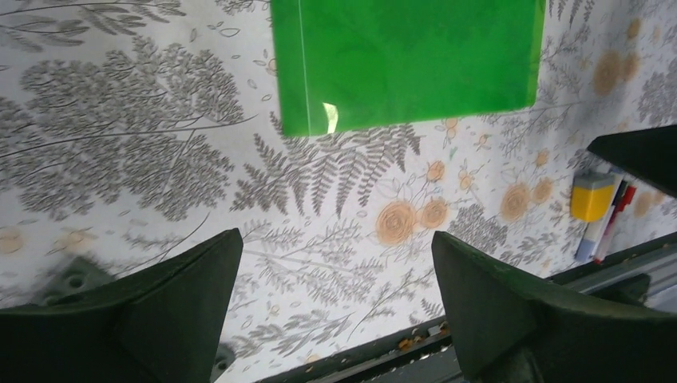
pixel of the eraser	(592,195)
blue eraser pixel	Not in the image.
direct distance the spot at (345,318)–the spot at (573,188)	30.0 cm.
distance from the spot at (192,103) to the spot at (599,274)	55.6 cm.
